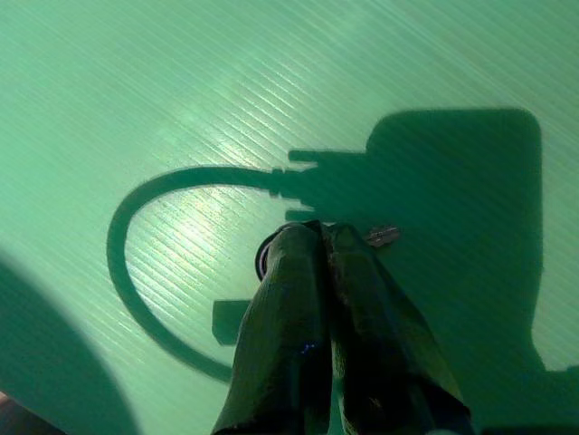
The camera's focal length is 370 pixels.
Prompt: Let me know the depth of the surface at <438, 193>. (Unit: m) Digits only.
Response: 0.112

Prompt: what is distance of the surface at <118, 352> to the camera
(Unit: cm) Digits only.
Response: 12.4

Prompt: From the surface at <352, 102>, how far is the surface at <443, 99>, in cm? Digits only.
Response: 2.8

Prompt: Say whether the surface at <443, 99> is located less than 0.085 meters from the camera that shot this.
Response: No.

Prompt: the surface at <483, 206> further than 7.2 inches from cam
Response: No.

